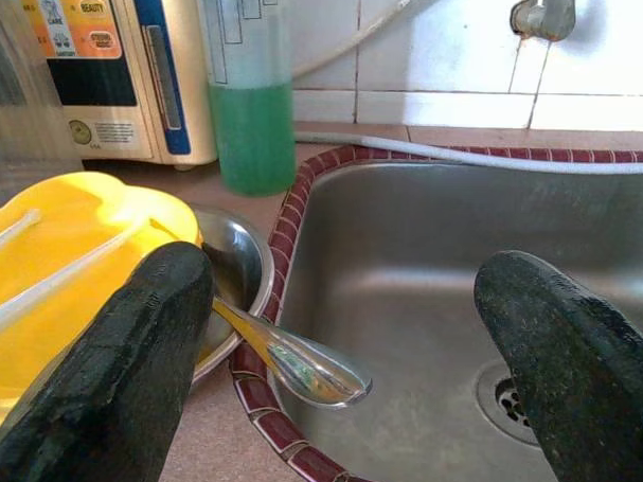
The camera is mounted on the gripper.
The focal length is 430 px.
> Depth estimate for the metal bowl at (237, 259), please. No need to be exact.
As far as I can tell, the metal bowl at (237, 259) is 9 inches from the camera.
> Where along the depth axis is point (58, 186), counting from the camera? No need to be exact.
In camera coordinates, point (58, 186) has a depth of 9 inches.
> Is it point (518, 447) or point (184, 350) that's closer to the camera?
Between point (518, 447) and point (184, 350), the lens is nearest to point (184, 350).
> I'd like to know which is nearer the camera: point (336, 136) or point (46, 424).
Out of point (336, 136) and point (46, 424), closest to the camera is point (46, 424).
> Give me the range from the camera to point (177, 394). No need to be exact.
Point (177, 394) lies at roughly 3 inches from the camera.
> What's the distance to point (256, 385) from the camera position? No need to be exact.
The depth of point (256, 385) is 7 inches.
> Length of the straight line joining point (46, 424) and the metal bowl at (237, 259)? No need to be exact.
The segment joining point (46, 424) and the metal bowl at (237, 259) has a length of 7 inches.
